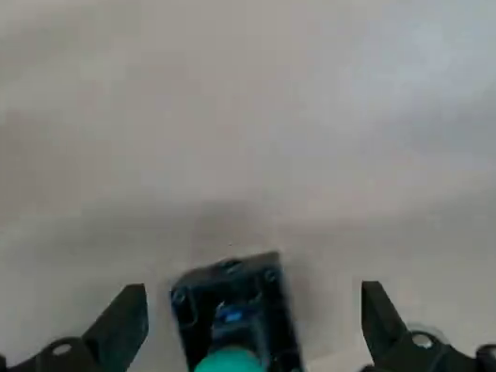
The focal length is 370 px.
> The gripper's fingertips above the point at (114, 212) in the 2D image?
No.
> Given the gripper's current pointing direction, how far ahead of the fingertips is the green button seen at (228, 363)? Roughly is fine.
1 inch.
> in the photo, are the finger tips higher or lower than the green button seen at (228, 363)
The finger tips are higher in the photo.
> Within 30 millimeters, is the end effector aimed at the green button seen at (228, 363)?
No.
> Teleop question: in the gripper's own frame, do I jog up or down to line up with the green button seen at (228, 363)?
Move the gripper down.
